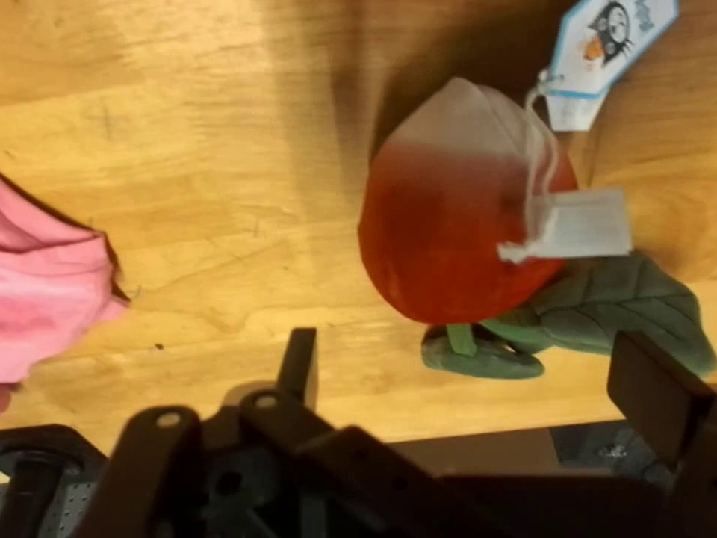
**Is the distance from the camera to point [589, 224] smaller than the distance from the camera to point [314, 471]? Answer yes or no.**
no

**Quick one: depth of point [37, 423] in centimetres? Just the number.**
37.2

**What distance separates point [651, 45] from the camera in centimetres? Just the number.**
18.8

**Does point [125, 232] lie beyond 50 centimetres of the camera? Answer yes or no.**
no

